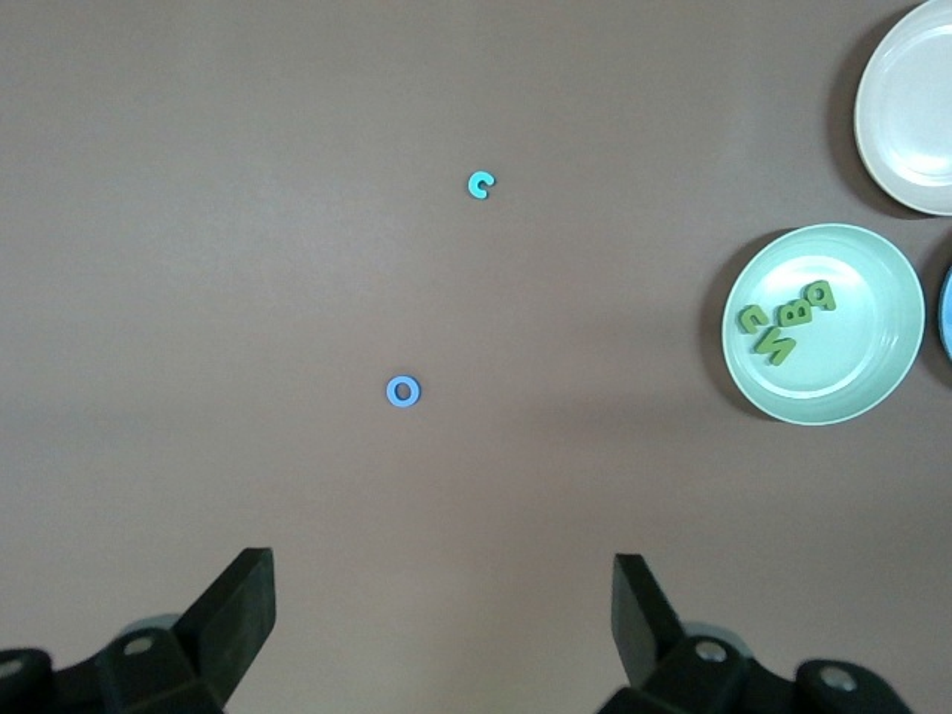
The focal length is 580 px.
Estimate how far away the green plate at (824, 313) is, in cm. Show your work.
Physical size ≈ 19.7 cm
Opposite edges: (748, 399), (896, 250)
Size in pixels = √((896 - 748)² + (399 - 250)²) = 210 px
Distance from the camera = focal length · physical size / size in pixels = 580 · 19.7 / 210 = 54.4 cm
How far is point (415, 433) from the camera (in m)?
0.601
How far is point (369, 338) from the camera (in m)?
0.586
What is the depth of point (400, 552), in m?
0.622
